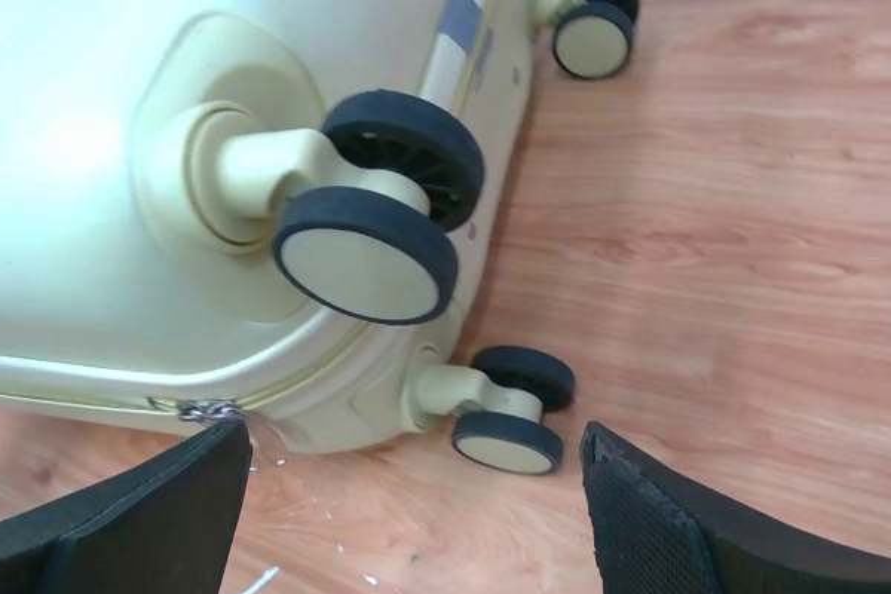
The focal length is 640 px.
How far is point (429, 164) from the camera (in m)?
0.18
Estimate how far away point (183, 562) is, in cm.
11.3
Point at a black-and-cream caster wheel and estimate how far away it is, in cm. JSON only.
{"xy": [389, 129], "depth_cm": 17.6}
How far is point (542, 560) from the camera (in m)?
0.31
